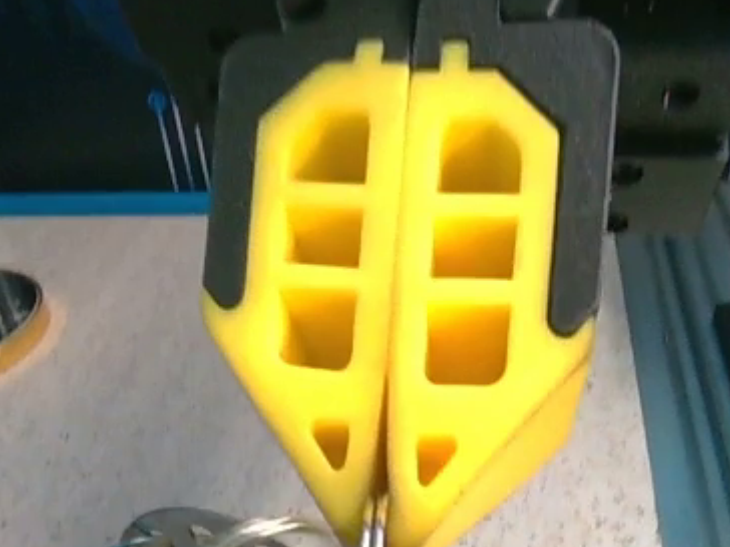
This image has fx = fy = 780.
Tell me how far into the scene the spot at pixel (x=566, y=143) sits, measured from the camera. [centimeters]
9.9
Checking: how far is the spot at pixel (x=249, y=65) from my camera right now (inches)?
4.3
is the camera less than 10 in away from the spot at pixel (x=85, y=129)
No.
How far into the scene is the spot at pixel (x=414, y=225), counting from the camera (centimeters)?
9.9
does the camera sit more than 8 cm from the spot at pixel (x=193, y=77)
Yes.
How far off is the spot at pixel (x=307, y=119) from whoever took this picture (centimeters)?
10.6
